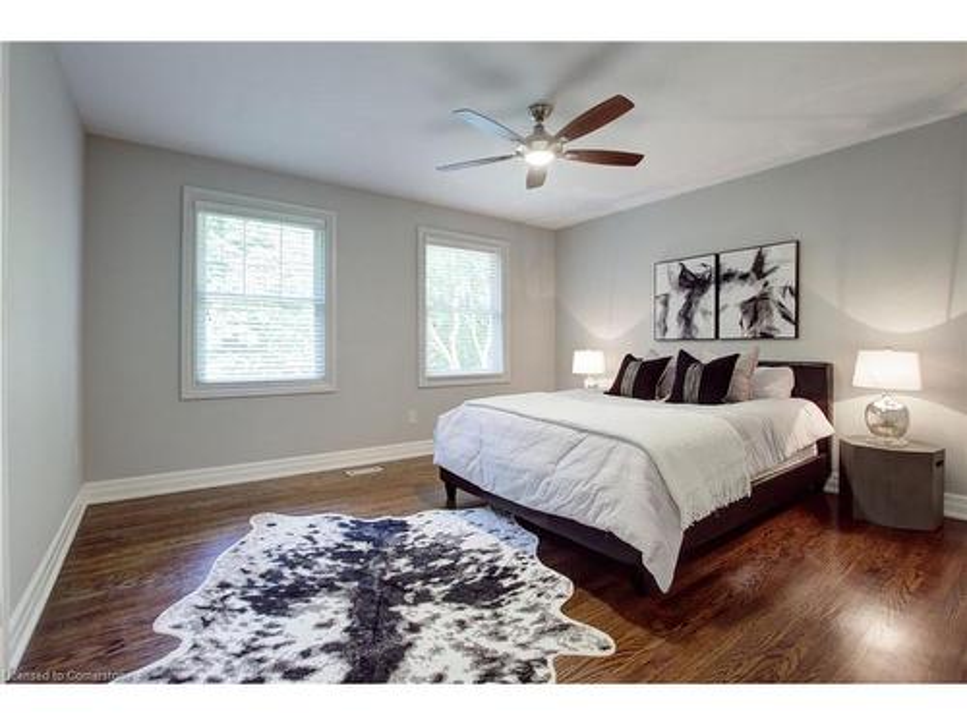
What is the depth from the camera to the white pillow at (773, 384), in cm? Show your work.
Edge pixels: (753, 382), (795, 382)
Real size across the line of sight ≈ 31.8 cm
Apparent size = 795 − 753 = 42 px
Focal length ≈ 460 px
Depth = focal length × real size / apparent size = 460 × 31.8 / 42 = 348.3 cm
